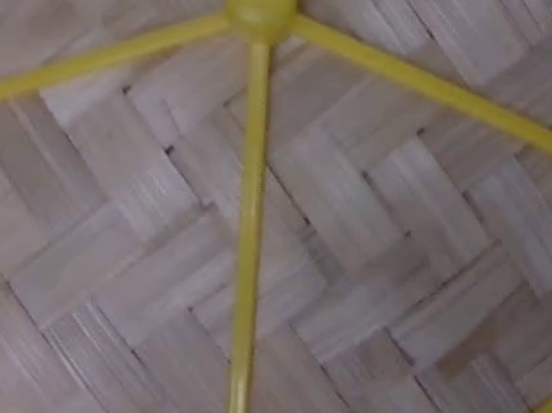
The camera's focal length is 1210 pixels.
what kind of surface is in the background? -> it's a woven surface of flat, pale brownish-grey strips that look like bamboo.
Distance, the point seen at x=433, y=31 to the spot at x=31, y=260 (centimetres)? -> About 10 cm apart.
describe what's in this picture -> a yellow object with thin rods spreading out from a rounded hub, seen against a woven surface made of flat pale strips.
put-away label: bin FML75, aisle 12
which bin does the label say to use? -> the label says bin FML75.
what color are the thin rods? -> yellow
